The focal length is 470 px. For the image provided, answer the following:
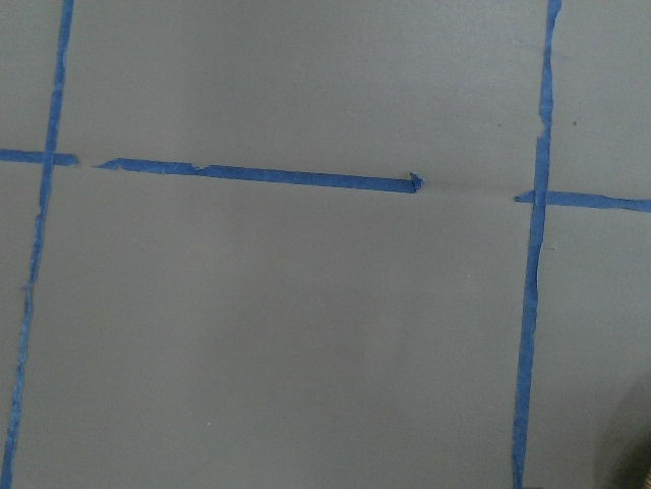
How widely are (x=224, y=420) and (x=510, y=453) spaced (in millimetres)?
215

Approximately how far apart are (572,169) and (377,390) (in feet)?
0.721

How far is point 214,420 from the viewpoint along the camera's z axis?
0.367 metres

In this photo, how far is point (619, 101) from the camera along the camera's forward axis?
1.145 feet

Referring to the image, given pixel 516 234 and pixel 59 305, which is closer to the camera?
pixel 516 234

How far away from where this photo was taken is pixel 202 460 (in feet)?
1.200

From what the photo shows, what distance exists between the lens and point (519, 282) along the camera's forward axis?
34.9cm

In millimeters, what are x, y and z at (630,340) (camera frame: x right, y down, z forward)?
(219, 71, 339)

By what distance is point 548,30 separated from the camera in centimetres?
35.8

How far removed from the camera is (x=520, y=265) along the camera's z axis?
1.147 feet

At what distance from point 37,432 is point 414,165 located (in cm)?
37.1

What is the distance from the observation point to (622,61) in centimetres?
35.0

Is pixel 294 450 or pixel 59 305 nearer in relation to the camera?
pixel 294 450

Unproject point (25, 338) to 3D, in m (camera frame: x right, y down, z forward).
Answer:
(-0.248, 0.079, 0.386)

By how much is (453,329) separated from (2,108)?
0.416 m

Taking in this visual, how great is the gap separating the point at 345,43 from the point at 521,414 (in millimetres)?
312

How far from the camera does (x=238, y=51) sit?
382 mm

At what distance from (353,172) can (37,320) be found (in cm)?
28.5

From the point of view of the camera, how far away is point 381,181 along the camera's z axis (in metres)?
0.364

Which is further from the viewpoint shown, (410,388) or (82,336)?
(82,336)

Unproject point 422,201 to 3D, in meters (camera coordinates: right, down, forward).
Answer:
(0.073, -0.032, 0.360)
